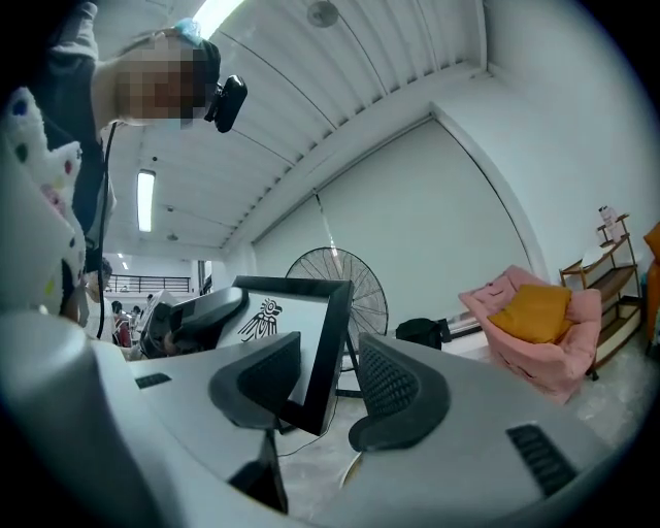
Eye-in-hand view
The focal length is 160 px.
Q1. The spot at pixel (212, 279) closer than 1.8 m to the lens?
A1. No.

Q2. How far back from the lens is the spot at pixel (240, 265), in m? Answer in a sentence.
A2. The depth of the spot at pixel (240, 265) is 2.81 m.

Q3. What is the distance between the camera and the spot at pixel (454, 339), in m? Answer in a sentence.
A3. Looking through the camera, the spot at pixel (454, 339) is about 1.10 m away.

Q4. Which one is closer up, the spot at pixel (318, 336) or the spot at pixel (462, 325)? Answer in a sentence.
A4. Weighing the spot at pixel (318, 336) against the spot at pixel (462, 325) for camera distance, the nearer is the spot at pixel (318, 336).

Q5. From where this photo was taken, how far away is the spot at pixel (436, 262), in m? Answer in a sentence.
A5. The spot at pixel (436, 262) has a depth from the camera of 1.23 m.

